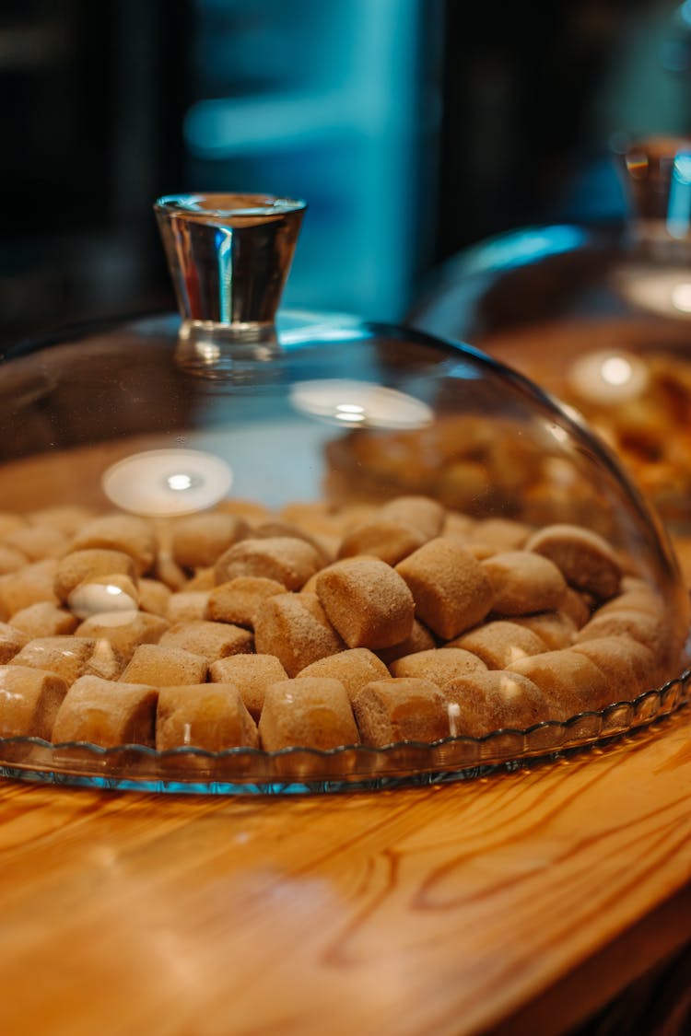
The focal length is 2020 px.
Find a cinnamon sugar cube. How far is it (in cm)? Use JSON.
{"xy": [68, 657], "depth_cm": 67.9}
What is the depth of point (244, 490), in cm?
74.3
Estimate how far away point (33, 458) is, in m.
0.764
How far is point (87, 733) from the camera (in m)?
0.650
